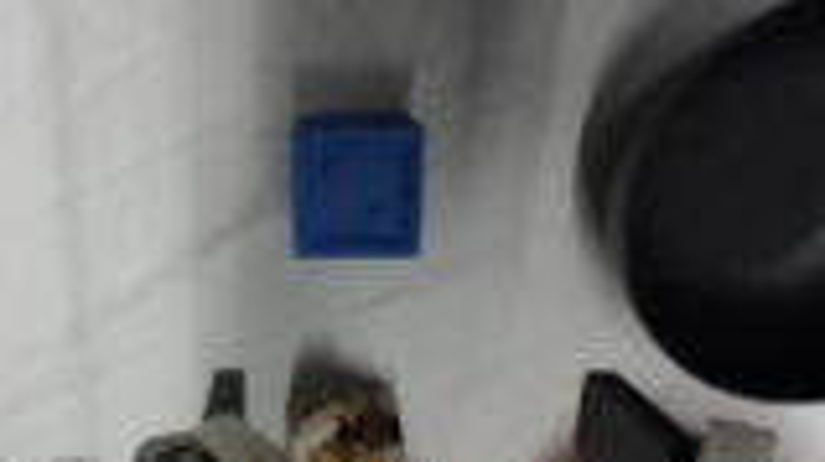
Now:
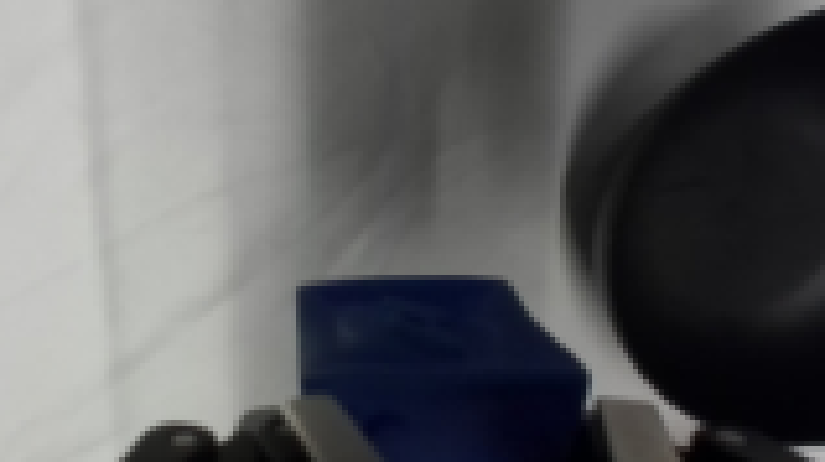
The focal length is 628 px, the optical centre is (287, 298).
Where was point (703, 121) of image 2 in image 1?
[724, 81]
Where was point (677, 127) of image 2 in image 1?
[698, 86]
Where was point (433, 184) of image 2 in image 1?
[452, 136]
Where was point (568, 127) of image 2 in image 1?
[590, 81]
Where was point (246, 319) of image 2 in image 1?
[257, 267]
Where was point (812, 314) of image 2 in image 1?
[807, 275]
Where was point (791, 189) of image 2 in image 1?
[801, 153]
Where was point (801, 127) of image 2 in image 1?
[818, 90]
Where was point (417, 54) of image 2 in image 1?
out of view
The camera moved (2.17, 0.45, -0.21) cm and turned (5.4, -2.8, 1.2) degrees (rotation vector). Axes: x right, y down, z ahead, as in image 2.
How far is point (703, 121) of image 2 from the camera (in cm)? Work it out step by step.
In image 1: (724, 81)
Lens distortion: small
With the camera's turn undone = (724, 81) rotated by (-5.4, 2.8, -1.2) degrees = (753, 130)
Shift in x = 753 - 703 = 50 px
Pixels from centre = 753 - 287 = 466 px
Depth = (focal length × move right - pixels from centre × move ahead) / shift = (628 × 2.17 - 466 × (-0.21)) / 50 = (1362.76 - (-97.86)) / 50 = 1460.62 / 50 = 29.2 cm
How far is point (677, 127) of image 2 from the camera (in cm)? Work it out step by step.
In image 1: (698, 86)
Lens distortion: small
With the camera's turn undone = (698, 86) rotated by (-5.4, 2.8, -1.2) degrees = (727, 135)
Shift in x = 727 - 677 = 50 px
Pixels from centre = 727 - 287 = 440 px
Depth = (focal length × move right - pixels from centre × move ahead) / shift = (628 × 2.17 - 440 × (-0.21)) / 50 = (1362.76 - (-92.4)) / 50 = 1455.16 / 50 = 29.1 cm
